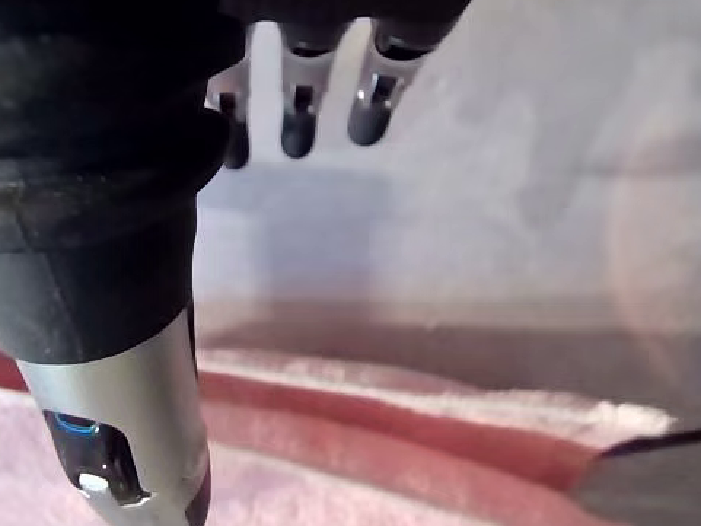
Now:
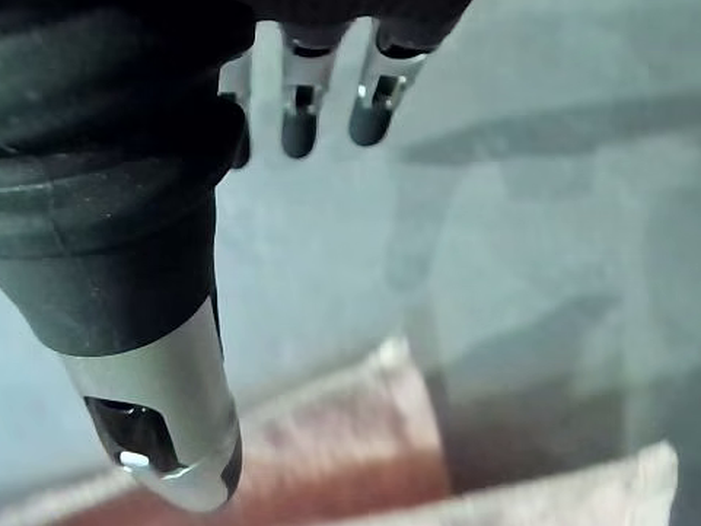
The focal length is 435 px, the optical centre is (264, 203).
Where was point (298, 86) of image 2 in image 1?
on the gripper
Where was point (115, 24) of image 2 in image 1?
on the gripper
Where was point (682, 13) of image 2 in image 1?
out of view
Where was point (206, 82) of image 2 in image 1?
on the gripper
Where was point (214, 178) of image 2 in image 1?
on the gripper
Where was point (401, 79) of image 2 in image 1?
on the gripper
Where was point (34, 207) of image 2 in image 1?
on the gripper
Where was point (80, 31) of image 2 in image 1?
on the gripper
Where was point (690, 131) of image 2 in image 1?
out of view
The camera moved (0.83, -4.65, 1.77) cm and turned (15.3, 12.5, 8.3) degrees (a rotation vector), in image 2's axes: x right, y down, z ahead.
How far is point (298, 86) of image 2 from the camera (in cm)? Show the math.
In image 1: it moves with the camera, so can't triangulate
Depth by eye: about 15.9 cm
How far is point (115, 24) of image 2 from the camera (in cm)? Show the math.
In image 1: it moves with the camera, so can't triangulate
Depth by eye: about 4.4 cm
